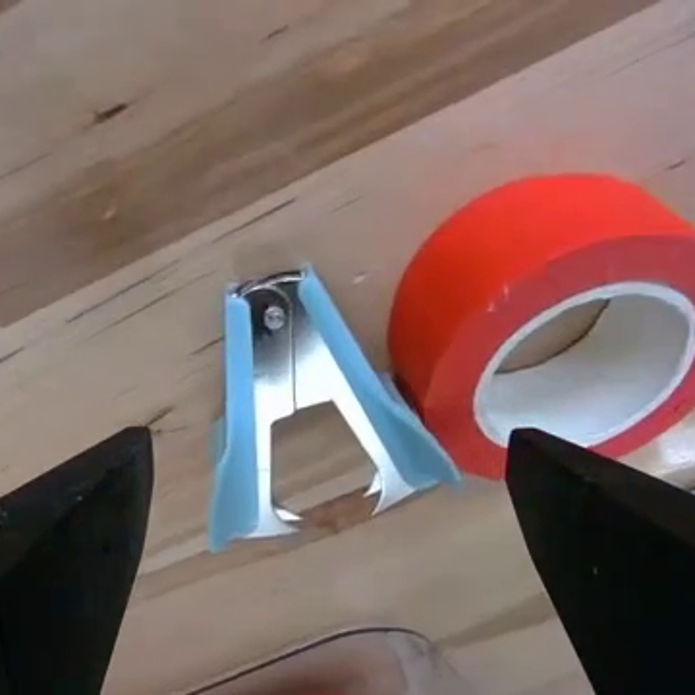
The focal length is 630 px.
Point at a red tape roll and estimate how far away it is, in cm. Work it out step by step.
Pixel: (566, 242)
Opposite edges: (428, 427), (685, 222)
Size in pixels = sqrt((685 - 428)^2 + (427 - 222)^2) = 329 px
Actual size: about 5.7 cm
Distance = focal length * actual size / size in pixels = 630 * 5.7 / 329 = 10.9 cm
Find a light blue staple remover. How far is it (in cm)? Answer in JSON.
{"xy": [296, 363], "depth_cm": 12.7}
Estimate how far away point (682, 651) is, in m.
0.07
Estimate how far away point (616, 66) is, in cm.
11.1
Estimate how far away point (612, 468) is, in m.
0.09
